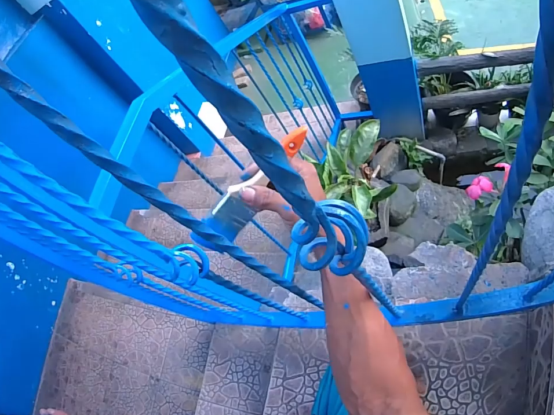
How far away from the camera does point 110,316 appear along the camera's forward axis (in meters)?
1.689

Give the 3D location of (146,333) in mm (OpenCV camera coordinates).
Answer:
(-603, 621, 1547)

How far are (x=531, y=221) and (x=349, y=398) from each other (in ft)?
1.933

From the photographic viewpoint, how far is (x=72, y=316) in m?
1.809

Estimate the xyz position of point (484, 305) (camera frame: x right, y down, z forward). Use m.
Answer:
(0.340, 0.171, 0.499)

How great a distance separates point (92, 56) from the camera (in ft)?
6.699

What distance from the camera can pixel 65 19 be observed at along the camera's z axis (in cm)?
174.4

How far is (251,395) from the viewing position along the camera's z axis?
1071mm

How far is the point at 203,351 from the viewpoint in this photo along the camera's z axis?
54.89 inches

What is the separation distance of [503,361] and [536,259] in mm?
221

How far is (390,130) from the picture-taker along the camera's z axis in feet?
7.555

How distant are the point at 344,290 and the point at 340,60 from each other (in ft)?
10.469

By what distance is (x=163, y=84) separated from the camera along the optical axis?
761mm

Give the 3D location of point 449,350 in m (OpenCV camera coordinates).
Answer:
(0.356, 0.303, 0.632)

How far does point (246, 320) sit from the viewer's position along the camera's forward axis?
3.213 feet
